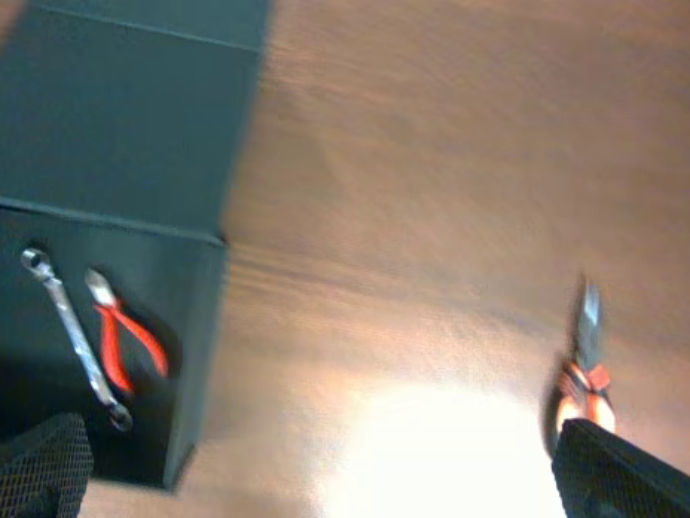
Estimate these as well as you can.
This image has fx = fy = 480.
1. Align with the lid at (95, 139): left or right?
left
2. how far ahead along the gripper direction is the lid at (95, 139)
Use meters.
around 0.29 meters
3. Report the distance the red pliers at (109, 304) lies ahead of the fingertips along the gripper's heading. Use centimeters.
around 28 centimeters
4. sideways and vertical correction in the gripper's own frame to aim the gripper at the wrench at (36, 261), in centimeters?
left by 24 centimeters; down by 9 centimeters
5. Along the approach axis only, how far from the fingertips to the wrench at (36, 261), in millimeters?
around 292 millimeters
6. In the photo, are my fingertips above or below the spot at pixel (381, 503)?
above
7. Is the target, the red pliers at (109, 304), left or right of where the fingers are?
left
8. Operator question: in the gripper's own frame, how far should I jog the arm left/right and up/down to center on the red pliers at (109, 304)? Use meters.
left by 0.18 meters; down by 0.13 meters
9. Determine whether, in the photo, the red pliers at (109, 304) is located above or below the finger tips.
above
